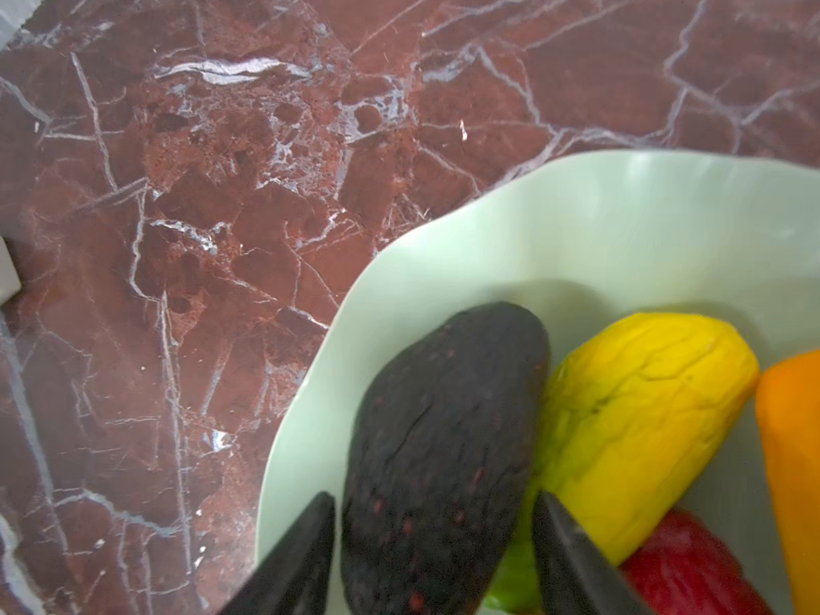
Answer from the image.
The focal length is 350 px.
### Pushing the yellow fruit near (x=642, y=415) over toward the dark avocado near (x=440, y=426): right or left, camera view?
left

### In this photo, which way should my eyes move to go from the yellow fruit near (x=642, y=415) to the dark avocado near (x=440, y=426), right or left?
left

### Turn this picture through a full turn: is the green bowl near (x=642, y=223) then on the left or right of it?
right

